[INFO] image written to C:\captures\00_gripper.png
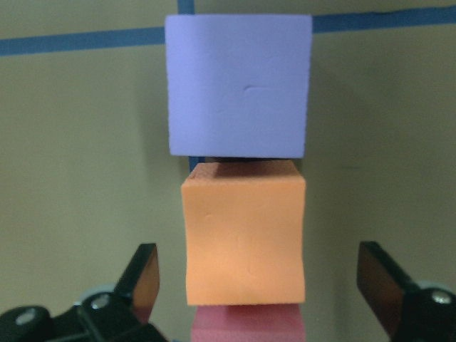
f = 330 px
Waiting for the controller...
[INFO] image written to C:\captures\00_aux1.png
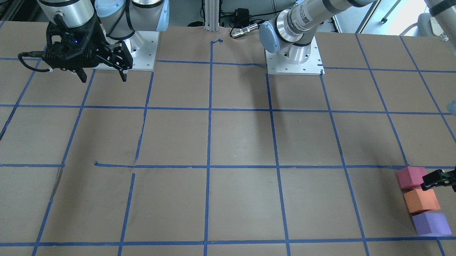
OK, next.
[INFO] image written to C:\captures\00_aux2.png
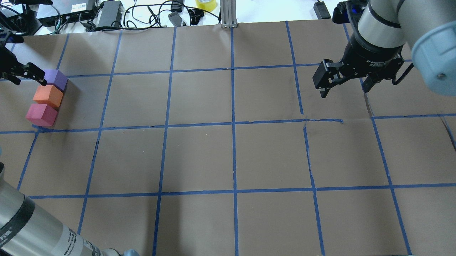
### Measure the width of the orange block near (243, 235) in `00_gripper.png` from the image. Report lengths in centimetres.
5.4

